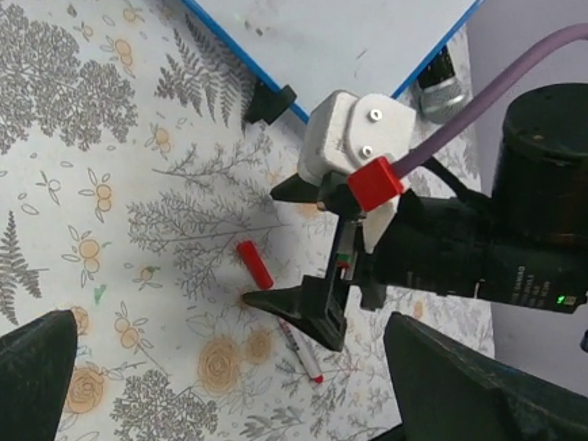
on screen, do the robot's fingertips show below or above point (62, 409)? Above.
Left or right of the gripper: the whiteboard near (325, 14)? Right!
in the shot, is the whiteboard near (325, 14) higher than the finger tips Yes.
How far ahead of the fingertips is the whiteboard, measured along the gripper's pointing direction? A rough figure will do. 0.30 m.
